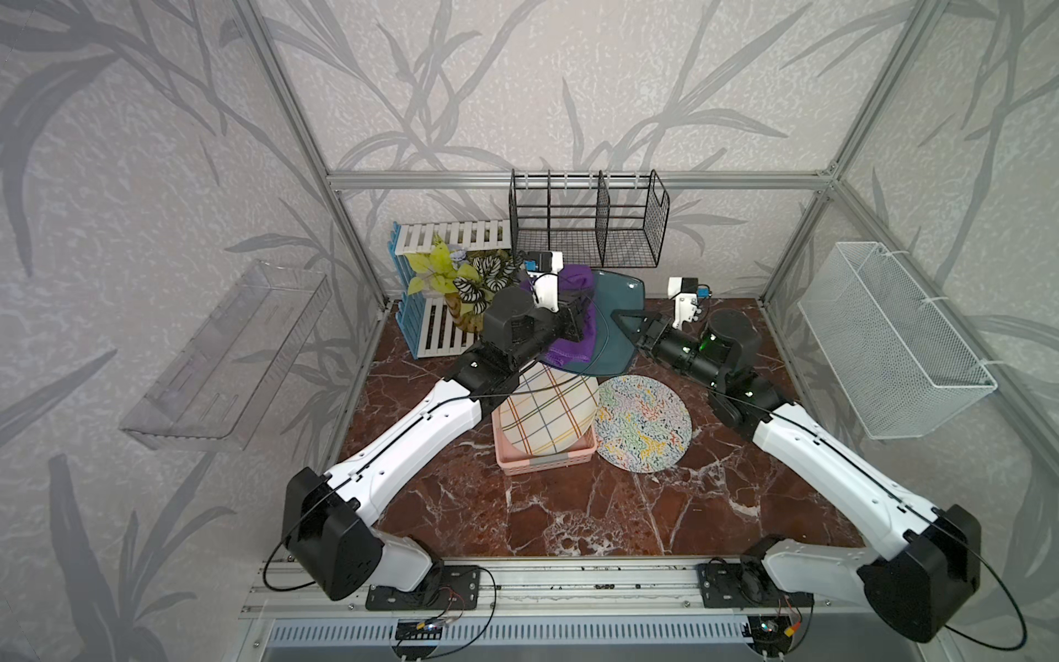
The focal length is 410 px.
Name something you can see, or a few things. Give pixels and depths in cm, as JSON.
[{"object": "colourful mosaic round plate", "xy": [643, 425], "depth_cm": 95.9}, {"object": "blue white slatted crate", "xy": [422, 320], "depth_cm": 115.2}]
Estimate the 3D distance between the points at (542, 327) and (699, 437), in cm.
55.1
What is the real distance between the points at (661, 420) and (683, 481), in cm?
14.6
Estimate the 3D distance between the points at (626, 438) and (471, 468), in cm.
35.5
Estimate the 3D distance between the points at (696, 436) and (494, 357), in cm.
59.9
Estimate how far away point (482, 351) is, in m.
0.57
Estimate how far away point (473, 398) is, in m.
0.51
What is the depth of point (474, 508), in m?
0.85
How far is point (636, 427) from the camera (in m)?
0.96
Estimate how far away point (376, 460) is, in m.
0.44
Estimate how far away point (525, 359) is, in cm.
58.9
